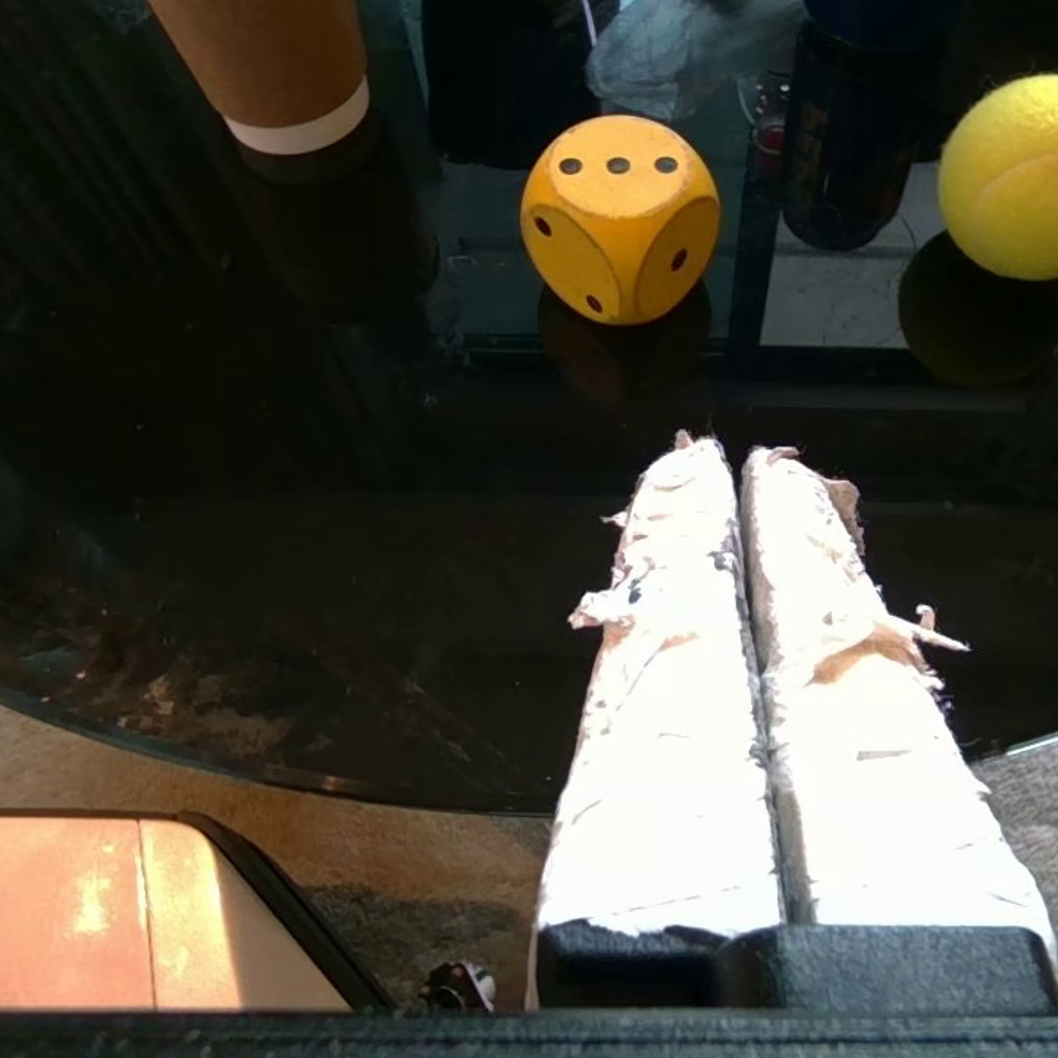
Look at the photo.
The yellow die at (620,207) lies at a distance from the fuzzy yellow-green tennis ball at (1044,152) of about 0.14 m.
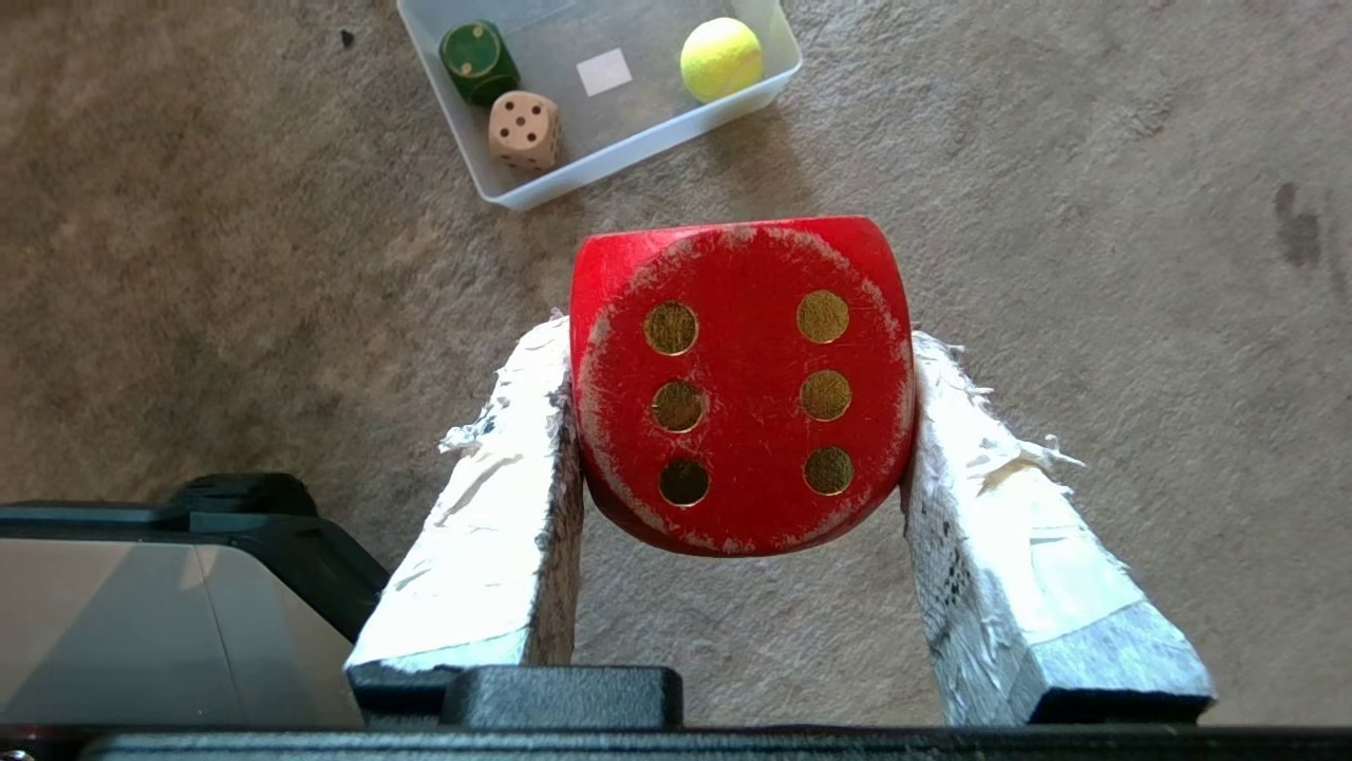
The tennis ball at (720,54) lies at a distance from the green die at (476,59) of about 0.19 m.
